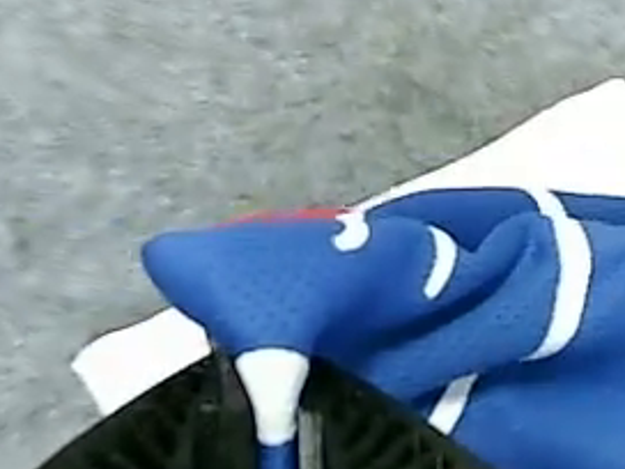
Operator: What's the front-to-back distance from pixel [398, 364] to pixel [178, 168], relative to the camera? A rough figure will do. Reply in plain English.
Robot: From the camera, pixel [178, 168] is more distant than pixel [398, 364] by 4 inches.
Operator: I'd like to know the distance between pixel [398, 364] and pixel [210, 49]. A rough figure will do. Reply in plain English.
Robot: Pixel [398, 364] and pixel [210, 49] are 6 inches apart.
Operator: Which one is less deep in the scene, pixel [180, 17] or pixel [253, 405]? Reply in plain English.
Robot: Comparing pixel [180, 17] with pixel [253, 405], the nearer to the camera is pixel [253, 405].
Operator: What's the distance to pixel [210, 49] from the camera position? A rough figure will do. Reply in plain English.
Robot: The distance between the lens and pixel [210, 49] is 11 inches.
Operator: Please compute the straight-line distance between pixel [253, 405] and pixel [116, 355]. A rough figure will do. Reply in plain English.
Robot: Pixel [116, 355] lies at a distance from pixel [253, 405] of about 5 inches.
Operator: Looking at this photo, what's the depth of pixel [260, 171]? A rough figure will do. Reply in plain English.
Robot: The camera sees pixel [260, 171] at a depth of 11 inches.
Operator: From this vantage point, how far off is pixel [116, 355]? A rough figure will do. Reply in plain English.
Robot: The estimated depth of pixel [116, 355] from the camera is 9 inches.
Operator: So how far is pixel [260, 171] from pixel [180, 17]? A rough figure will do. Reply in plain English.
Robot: Pixel [260, 171] and pixel [180, 17] are 2 inches apart.
